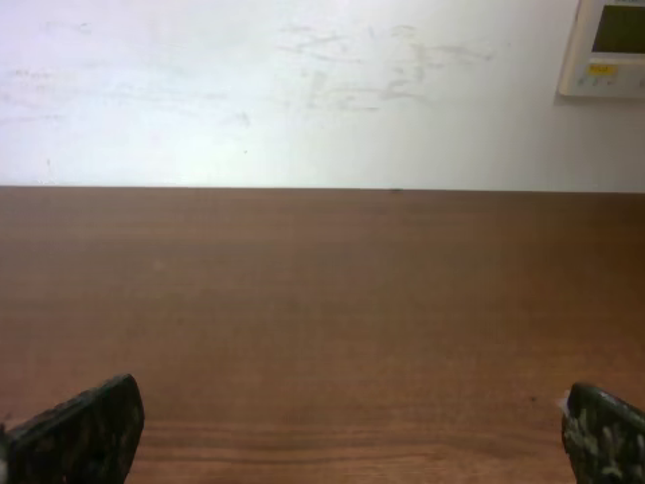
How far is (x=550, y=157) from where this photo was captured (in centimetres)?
60.3

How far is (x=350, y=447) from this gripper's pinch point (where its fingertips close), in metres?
0.204

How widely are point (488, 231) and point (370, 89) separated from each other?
9.29 inches

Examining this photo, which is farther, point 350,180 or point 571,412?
point 350,180

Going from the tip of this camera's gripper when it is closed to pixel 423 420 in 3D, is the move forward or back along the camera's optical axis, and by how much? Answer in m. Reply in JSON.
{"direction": "forward", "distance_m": 0.195}

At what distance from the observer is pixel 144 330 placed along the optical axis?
0.372 metres

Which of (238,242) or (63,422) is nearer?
(63,422)

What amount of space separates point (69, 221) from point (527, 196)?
23.78 inches

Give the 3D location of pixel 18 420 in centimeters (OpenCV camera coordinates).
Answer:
(-19.7, 11.6, 29.7)

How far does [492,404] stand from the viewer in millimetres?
301

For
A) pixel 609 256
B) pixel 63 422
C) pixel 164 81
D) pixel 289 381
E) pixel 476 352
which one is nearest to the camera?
pixel 63 422

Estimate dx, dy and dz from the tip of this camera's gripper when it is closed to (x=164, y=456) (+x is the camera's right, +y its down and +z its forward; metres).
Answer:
(-0.103, 0.096, 0.177)

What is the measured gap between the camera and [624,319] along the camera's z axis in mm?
378

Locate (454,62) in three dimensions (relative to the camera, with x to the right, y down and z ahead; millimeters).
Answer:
(169, -229, 541)

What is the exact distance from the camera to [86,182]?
0.626m

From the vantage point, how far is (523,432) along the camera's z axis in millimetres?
280

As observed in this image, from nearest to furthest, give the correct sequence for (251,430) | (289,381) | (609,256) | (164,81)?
(251,430)
(289,381)
(609,256)
(164,81)

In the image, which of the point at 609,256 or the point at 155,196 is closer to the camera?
the point at 609,256

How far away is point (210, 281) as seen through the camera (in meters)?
0.431

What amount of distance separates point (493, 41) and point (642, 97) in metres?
0.227

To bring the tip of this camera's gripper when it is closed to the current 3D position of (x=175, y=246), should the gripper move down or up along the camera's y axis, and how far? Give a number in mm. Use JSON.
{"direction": "up", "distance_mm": 30}

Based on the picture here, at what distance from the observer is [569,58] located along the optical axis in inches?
20.79

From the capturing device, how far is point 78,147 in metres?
0.601

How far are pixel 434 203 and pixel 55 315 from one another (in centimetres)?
44.5

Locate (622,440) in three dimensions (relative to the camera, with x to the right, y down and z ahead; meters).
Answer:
(0.052, 0.034, 0.071)

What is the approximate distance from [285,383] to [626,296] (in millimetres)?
344

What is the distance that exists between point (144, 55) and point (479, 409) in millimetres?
532
